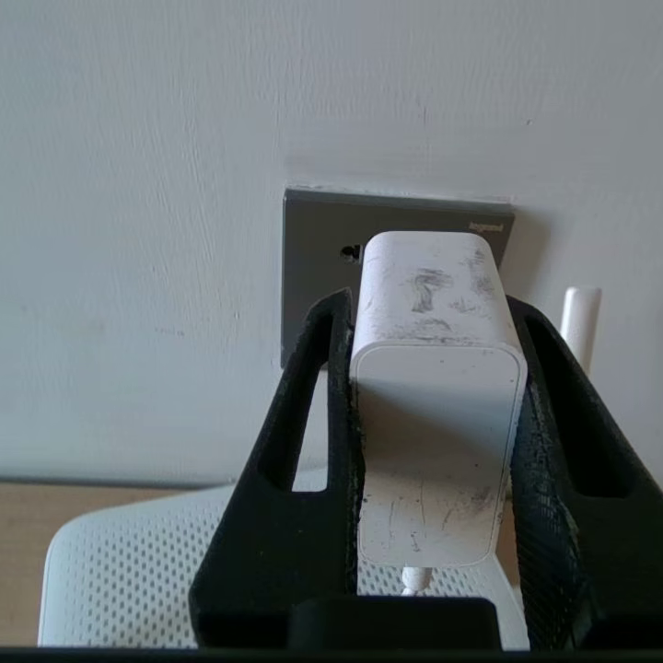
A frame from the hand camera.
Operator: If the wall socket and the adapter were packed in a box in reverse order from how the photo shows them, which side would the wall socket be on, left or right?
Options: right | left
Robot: right
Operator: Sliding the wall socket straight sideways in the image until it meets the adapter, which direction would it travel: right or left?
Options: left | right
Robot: right
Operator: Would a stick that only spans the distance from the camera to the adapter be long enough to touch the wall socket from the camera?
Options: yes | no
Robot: no
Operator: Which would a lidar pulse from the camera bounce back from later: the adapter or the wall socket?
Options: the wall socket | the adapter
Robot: the wall socket
